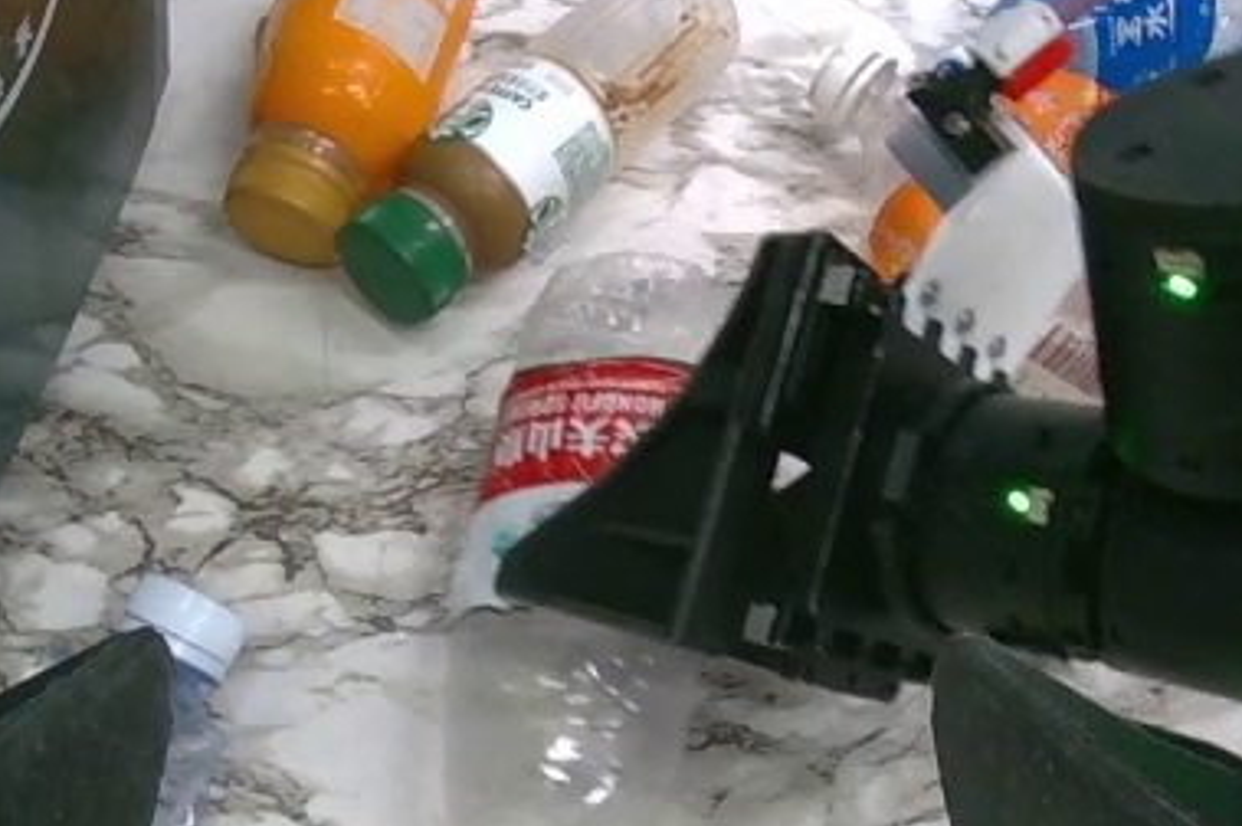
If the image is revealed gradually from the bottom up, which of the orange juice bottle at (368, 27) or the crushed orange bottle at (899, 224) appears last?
The orange juice bottle.
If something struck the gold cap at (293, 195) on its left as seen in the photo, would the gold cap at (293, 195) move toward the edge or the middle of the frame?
The middle.
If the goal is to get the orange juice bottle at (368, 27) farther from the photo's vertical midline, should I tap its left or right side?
Right.
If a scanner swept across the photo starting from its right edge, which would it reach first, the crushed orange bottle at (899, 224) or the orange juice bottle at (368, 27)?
The crushed orange bottle.
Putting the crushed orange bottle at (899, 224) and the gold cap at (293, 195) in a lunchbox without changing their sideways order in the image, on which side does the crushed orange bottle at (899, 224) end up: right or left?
Right.
